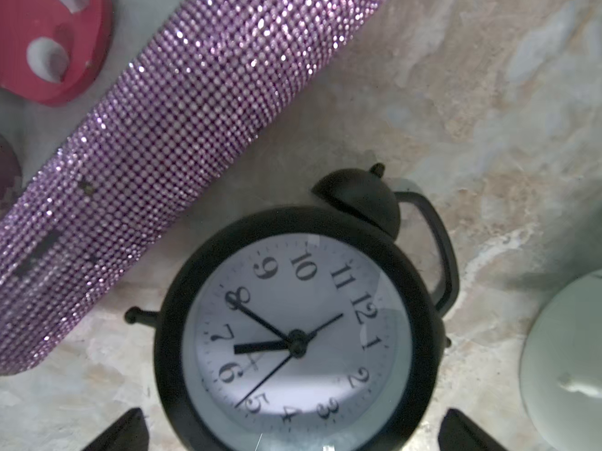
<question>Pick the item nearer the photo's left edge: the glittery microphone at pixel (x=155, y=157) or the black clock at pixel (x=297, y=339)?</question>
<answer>the glittery microphone</answer>
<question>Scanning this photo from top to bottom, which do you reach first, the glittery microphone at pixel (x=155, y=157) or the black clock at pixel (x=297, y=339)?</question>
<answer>the glittery microphone</answer>
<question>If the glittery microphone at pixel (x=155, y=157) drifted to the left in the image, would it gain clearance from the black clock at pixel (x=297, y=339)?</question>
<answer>yes</answer>
